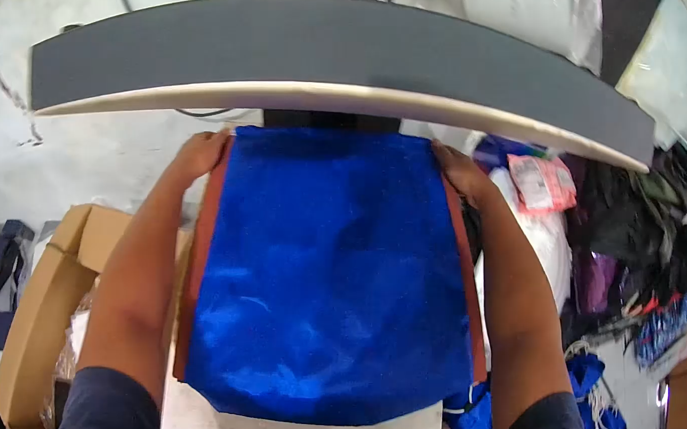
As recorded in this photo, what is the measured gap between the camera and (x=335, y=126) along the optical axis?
0.544m

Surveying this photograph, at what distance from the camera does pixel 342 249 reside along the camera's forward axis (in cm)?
39.0

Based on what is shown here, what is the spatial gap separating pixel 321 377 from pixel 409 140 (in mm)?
417

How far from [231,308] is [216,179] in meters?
0.199

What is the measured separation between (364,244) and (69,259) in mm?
643

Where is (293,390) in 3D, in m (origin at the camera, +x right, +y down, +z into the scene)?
(-0.050, 0.194, 0.299)

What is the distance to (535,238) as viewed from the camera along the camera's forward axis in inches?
26.14

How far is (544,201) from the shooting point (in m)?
0.644

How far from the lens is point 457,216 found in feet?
1.506

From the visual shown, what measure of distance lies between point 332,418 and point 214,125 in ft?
2.263

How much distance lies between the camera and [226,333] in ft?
1.012

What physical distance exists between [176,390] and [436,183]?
0.537m

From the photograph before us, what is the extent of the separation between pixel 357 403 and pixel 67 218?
2.460 ft

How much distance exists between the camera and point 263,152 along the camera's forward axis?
0.461 metres

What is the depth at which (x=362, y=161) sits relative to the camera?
1.603 ft

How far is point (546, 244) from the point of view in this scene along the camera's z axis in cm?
65.6

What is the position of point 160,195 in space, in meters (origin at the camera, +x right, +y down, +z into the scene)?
(-0.212, -0.025, 0.317)

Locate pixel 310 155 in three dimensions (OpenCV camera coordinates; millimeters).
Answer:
(-50, -92, 477)
